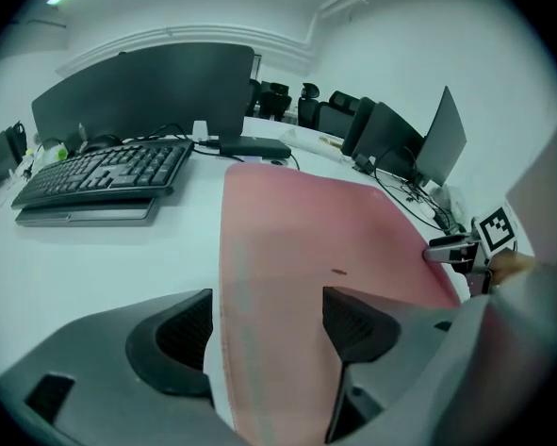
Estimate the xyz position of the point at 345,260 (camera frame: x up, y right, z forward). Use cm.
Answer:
(-4.8, 8.5, 17.0)

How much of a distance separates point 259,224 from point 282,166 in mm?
197

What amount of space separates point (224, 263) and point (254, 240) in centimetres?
4.2

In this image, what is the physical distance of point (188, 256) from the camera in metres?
0.126

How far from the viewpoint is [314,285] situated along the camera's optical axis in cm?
13.8

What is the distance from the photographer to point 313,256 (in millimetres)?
163

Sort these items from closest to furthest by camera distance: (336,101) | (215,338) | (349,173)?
(215,338), (349,173), (336,101)

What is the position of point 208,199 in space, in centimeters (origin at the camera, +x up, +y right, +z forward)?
(3.3, -9.7, 18.5)

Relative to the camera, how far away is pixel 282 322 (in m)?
0.107

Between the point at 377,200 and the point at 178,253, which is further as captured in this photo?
the point at 377,200

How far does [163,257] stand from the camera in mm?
115

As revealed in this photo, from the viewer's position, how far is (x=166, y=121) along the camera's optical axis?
0.254m

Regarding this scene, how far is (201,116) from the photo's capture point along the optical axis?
0.913 ft

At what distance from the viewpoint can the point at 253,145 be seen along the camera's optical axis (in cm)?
30.8

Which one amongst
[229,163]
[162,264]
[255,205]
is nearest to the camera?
[162,264]

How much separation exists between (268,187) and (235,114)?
9.72 inches

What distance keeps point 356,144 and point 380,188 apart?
178 mm

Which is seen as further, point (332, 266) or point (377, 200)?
point (377, 200)

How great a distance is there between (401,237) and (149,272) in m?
0.400

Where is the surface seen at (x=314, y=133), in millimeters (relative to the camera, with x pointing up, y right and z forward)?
(565, 231, 802)

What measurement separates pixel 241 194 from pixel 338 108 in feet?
4.924

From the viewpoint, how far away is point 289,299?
12.3 cm

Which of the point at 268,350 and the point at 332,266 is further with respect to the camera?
the point at 332,266
